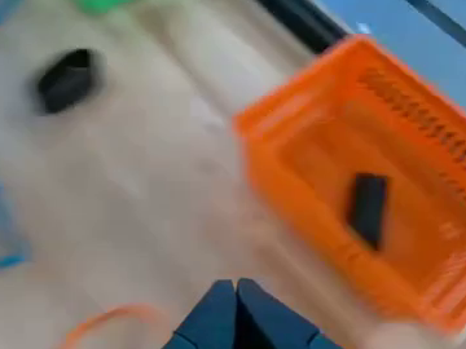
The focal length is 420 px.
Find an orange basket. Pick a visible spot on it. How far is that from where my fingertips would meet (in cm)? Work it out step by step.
Where the fingertips would meet: at (239, 297), depth ≈ 10.9 cm
Orange basket: at (355, 119), depth ≈ 29.2 cm
Ahead = object depth - fingertip depth = 29.2 - 10.9 = 18.3 cm
Right of the fingertips ≈ 9.9 cm
Down from the fingertips ≈ -9.2 cm
Total distance = √(ahead² + right² + down²) = √(18.3² + 9.9² + (-9.2)²) = 22.7 cm
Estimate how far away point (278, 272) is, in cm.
25.6
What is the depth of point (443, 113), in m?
0.244
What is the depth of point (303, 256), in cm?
26.0
